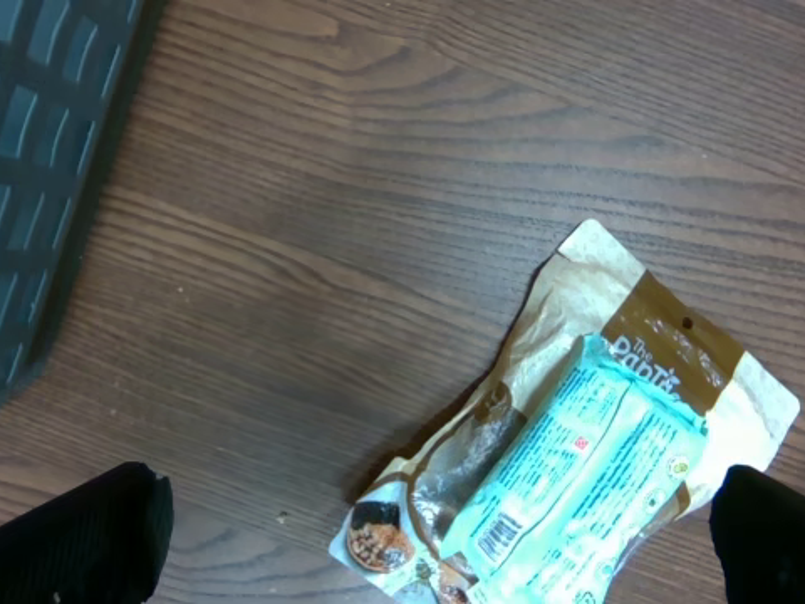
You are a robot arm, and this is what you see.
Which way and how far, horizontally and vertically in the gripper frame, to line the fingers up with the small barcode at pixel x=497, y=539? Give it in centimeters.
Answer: Right 3.6 centimeters / down 14.0 centimeters
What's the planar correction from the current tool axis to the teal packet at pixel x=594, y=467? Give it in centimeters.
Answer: Right 8.0 centimeters / down 10.7 centimeters
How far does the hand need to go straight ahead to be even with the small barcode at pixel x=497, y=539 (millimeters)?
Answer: 110 millimeters
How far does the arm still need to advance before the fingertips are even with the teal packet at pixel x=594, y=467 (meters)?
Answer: 0.122 meters
